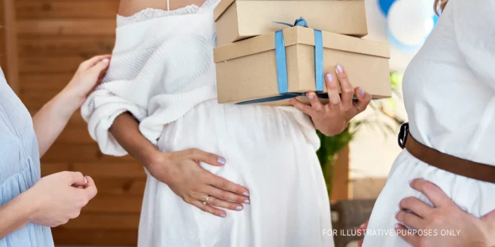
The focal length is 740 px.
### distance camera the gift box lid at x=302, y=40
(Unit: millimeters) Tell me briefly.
Along the camera's viewing axis, the gift box lid at x=302, y=40 is 1308 mm out.

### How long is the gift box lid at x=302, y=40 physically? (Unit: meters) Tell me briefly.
Judging from the image, the gift box lid at x=302, y=40 is about 0.320 m long.

